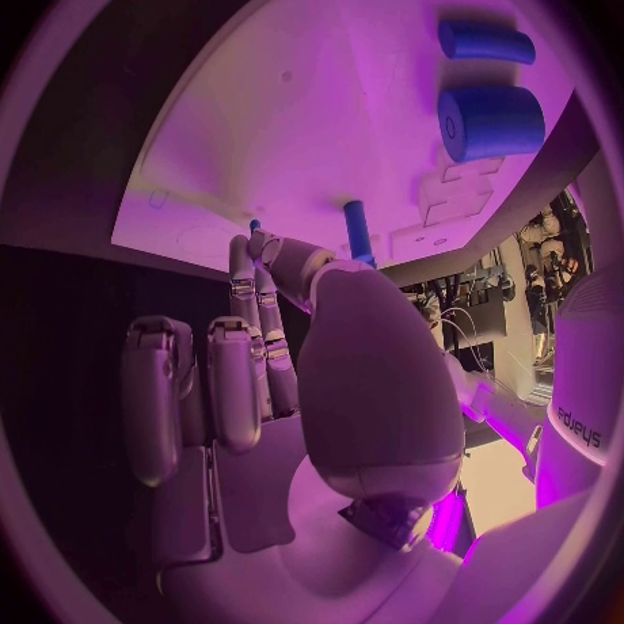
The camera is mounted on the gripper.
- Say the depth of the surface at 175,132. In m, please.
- It's roughly 0.057 meters from the lens.
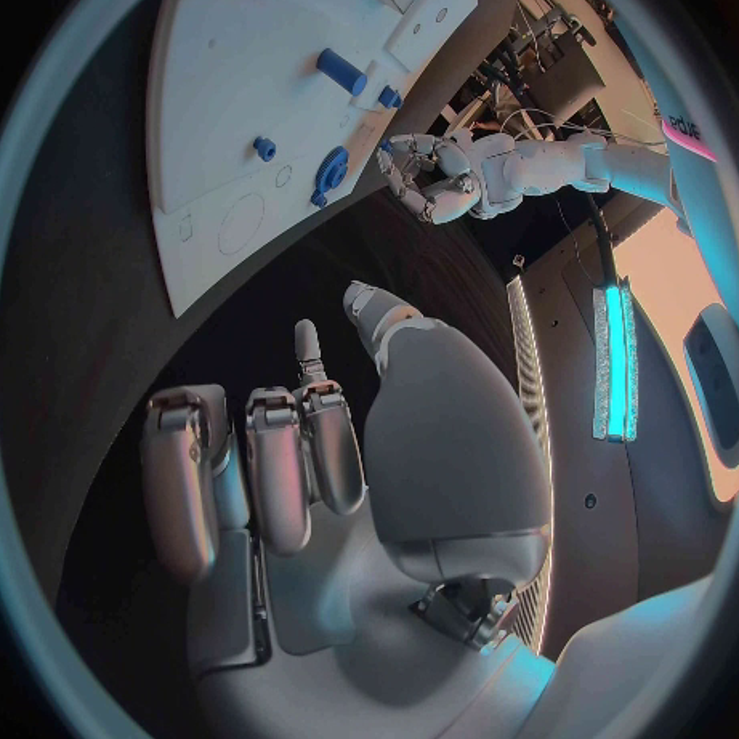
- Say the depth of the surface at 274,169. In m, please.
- It's roughly 0.169 meters from the lens.
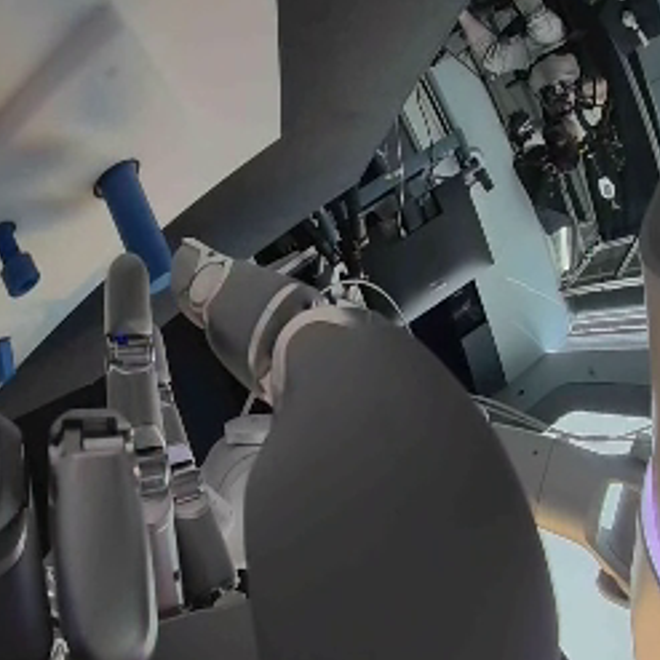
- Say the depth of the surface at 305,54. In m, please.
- It's roughly 0.175 meters from the lens.
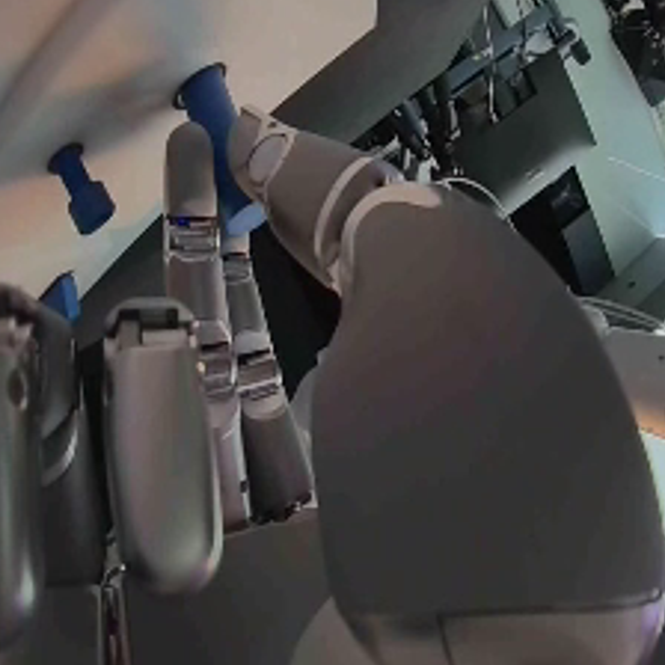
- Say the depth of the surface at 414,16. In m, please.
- It's roughly 0.259 meters from the lens.
